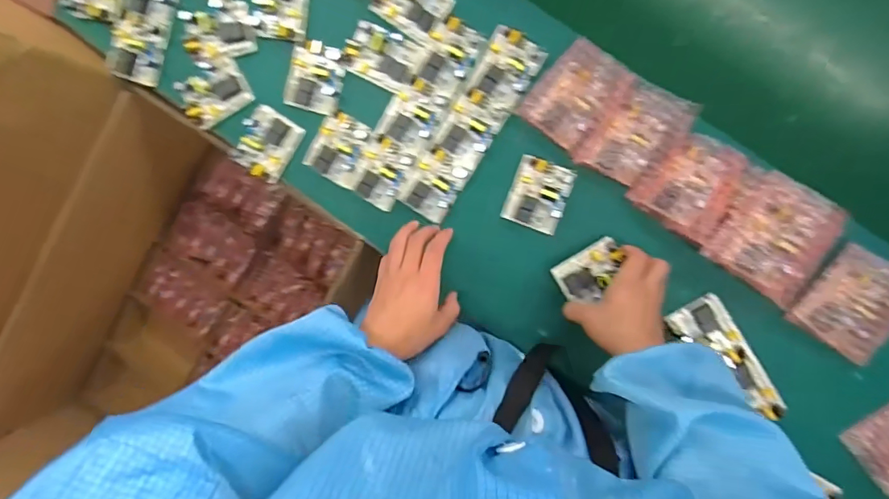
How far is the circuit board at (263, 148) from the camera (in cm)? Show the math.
Endpoints: (284, 116), (251, 174)
Physical size ~ 8.5 cm
Apparent size = sqrt((284 - 251)**2 + (174 - 116)**2) = 67 px
Focal length ~ 490 px
Distance from the camera = focal length * physical size / apparent size = 490 * 8.5 / 67 = 62.2 cm
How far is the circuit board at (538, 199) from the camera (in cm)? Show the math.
Endpoints: (552, 162), (526, 227)
Physical size ~ 8.4 cm
Apparent size = sqrt((552 - 526)**2 + (227 - 162)**2) = 70 px
Distance from the camera = focal length * physical size / apparent size = 490 * 8.4 / 70 = 58.8 cm
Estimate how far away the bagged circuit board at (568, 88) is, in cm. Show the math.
Endpoints: (608, 54), (543, 133)
Physical size ~ 11.7 cm
Apparent size = sqrt((608 - 543)**2 + (133 - 54)**2) = 102 px
Distance from the camera = focal length * physical size / apparent size = 490 * 11.7 / 102 = 56.2 cm
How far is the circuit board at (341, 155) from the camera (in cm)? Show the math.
Endpoints: (356, 119), (325, 177)
Physical size ~ 8.2 cm
Apparent size = sqrt((356 - 325)**2 + (177 - 119)**2) = 66 px
Distance from the camera = focal length * physical size / apparent size = 490 * 8.2 / 66 = 60.9 cm
